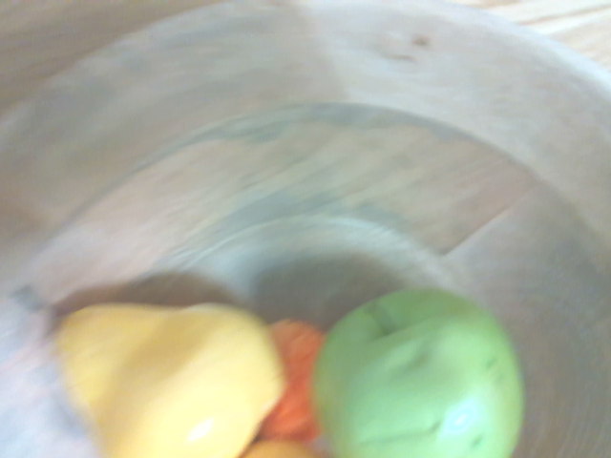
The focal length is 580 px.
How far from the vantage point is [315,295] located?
0.261 meters

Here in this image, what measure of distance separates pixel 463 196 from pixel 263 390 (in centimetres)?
11.6

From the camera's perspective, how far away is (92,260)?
0.759ft

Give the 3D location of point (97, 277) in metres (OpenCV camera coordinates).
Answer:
(-0.084, 0.022, 0.234)

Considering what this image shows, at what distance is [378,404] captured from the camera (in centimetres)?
20.3

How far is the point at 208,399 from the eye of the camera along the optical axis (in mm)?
203

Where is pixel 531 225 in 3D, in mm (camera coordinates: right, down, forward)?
(94, 1, 244)

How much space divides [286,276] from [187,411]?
0.079m

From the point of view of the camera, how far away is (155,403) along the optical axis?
199 mm

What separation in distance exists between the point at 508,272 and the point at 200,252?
0.134m

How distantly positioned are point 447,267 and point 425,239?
0.053ft

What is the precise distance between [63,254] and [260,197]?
0.081m

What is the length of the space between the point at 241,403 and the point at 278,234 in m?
0.078

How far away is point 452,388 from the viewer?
7.89 inches

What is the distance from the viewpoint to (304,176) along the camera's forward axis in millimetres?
247

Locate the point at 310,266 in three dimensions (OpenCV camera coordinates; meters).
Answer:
(0.002, 0.019, 0.260)

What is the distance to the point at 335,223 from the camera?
25.9 centimetres

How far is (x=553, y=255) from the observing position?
24.1cm
